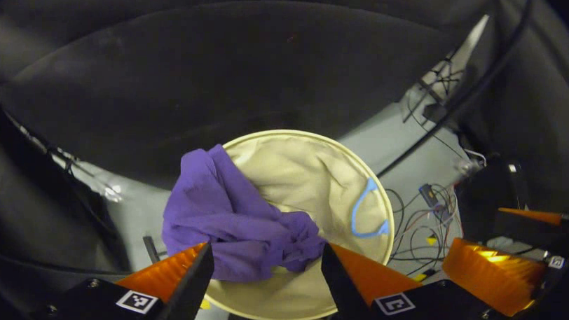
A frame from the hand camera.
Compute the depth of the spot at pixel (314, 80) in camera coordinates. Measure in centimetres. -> around 53 cm
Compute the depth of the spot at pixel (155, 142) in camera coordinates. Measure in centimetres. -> around 50 cm
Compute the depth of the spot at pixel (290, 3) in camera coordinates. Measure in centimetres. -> around 31 cm
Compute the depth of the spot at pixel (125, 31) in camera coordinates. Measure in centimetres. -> around 23 cm
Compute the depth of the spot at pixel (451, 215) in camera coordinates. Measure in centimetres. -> around 101 cm
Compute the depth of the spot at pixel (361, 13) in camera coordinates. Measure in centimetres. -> around 36 cm
